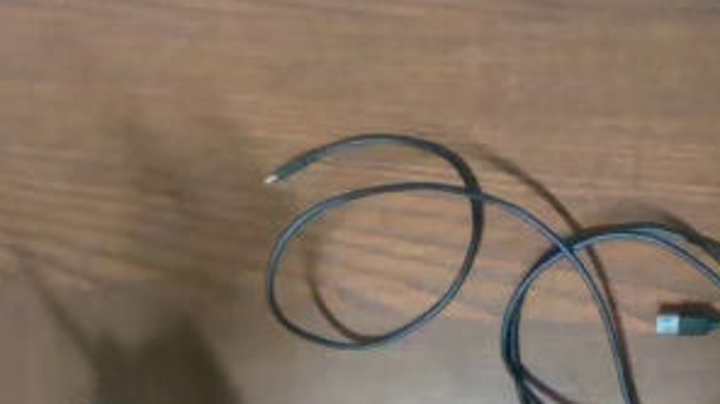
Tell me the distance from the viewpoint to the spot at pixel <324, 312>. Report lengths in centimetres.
50.4

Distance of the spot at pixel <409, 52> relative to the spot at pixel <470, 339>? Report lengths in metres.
0.189

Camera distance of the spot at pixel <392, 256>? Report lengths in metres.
0.496

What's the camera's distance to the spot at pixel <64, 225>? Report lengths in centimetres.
57.3

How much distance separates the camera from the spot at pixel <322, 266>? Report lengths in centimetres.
51.0

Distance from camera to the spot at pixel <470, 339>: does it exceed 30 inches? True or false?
false

